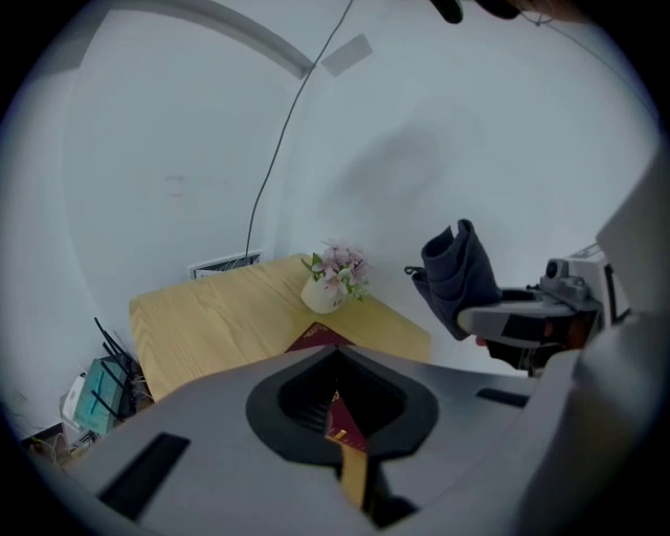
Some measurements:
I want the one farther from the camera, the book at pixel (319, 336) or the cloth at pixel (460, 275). book
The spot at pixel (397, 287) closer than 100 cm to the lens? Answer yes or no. Yes.
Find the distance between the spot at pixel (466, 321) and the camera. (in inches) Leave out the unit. 4.2
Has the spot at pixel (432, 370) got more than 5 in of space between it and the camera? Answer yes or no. No.
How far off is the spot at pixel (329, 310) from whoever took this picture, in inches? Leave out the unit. 15.9
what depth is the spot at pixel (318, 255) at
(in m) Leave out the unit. 0.354
